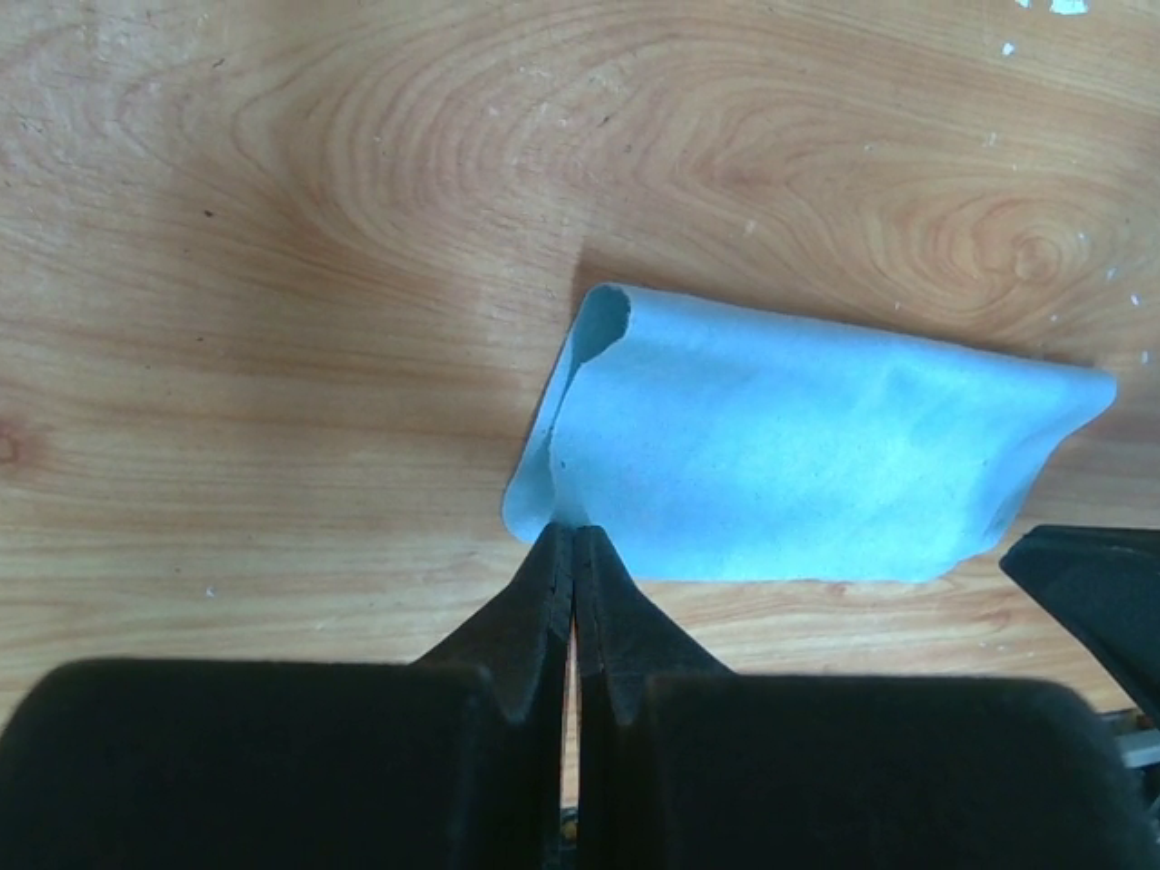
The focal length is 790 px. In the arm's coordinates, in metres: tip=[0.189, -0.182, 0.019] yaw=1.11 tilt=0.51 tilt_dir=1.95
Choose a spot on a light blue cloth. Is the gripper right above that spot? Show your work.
Light blue cloth: at (782, 448)
Going straight down, the gripper lands at: (558, 512)
Offset right in the image ≈ 0.049 m
Offset up in the image ≈ 0.007 m
Image right, in the arm's axes = (cos(yaw), sin(yaw)) = (cos(1.11), sin(1.11)) = (0.445, 0.896)
Image up, in the arm's axes = (-sin(yaw), cos(yaw)) = (-0.896, 0.445)
Move = offset right × image right + offset up × image up = 0.049 × (0.445, 0.896) + 0.007 × (-0.896, 0.445) = (0.016, 0.047) m
Target = tip + move = (0.189, -0.182) + (0.016, 0.047) = (0.205, -0.135) m
Distance to move = √(0.016² + 0.047²) = 0.050 m
Lined up (within 0.02 m)? 0.050 ≥ 0.02, so no
